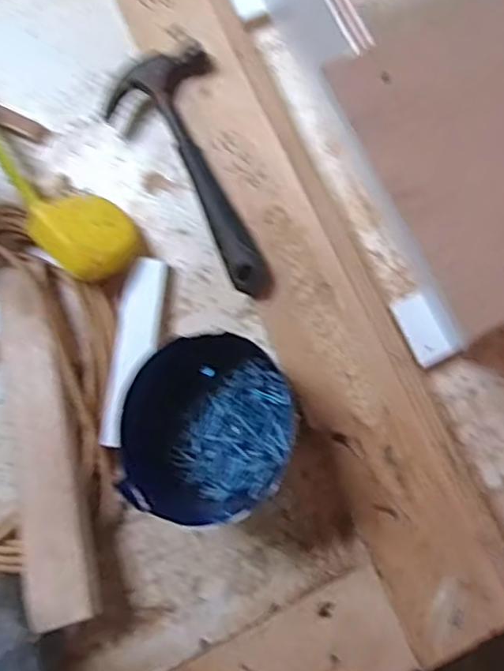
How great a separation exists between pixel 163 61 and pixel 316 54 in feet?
0.497

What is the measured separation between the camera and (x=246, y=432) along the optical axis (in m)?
0.528

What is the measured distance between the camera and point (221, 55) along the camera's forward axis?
22.79 inches

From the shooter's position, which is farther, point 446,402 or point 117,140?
point 117,140

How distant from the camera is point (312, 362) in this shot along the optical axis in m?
0.532

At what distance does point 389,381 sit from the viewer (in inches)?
20.96

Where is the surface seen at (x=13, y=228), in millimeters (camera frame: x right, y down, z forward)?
(-214, -103, 578)

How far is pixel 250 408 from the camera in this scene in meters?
0.530

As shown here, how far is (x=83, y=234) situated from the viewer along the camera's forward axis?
53.1 cm

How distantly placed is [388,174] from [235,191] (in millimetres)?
231

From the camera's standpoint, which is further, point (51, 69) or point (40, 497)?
point (51, 69)

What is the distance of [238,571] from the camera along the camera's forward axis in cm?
53.7

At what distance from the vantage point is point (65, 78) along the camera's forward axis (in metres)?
0.618

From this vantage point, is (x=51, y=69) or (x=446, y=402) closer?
(x=446, y=402)

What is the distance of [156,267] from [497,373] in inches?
12.80

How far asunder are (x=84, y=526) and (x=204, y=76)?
1.361 ft

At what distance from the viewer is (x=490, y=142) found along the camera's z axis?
0.360 meters

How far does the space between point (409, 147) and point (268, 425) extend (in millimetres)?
267

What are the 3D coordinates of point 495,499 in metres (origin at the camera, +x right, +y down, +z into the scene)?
(0.211, 0.138, 0.514)

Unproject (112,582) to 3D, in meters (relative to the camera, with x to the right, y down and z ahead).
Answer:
(-0.110, 0.199, 0.549)

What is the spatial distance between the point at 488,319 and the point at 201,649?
0.368 m
